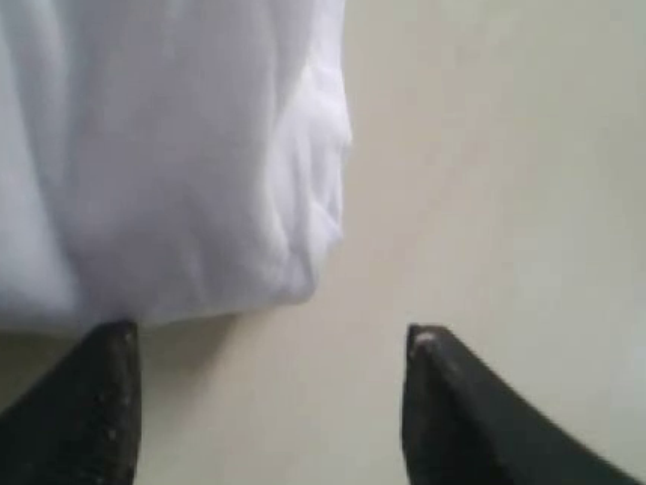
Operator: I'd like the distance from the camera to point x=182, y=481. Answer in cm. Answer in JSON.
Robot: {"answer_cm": 14.8}
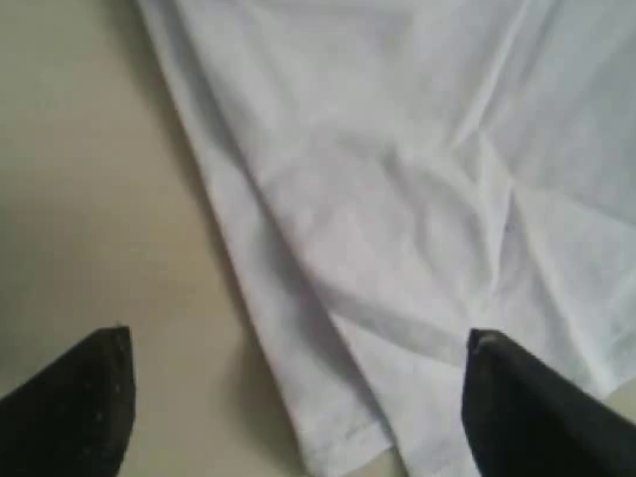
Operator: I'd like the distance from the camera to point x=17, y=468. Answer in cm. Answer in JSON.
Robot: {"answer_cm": 7.3}
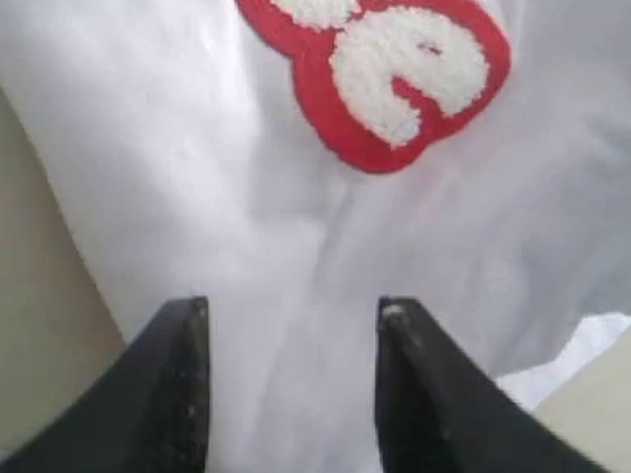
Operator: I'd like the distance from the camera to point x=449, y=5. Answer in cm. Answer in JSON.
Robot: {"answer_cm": 23.2}
